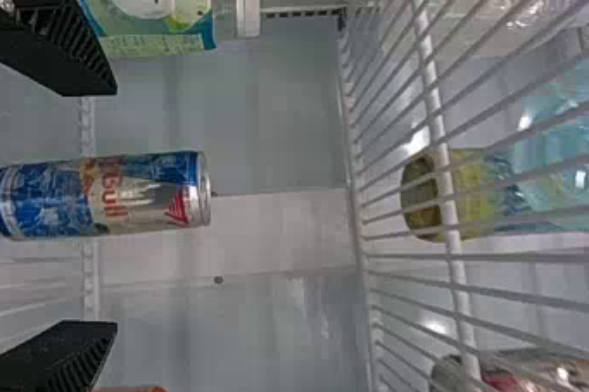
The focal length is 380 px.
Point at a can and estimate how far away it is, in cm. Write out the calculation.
Pixel: (121, 194)
Endpoints: (97, 157), (102, 234)
Size in pixels = sqrt((102 - 97)**2 + (234 - 157)**2) = 77 px
True size ~ 5.0 cm
Depth = focal length * true size / size in pixels = 380 * 5.0 / 77 = 24.7 cm
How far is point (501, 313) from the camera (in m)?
0.41
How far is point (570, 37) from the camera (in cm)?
42.8
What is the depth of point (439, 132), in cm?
22.6
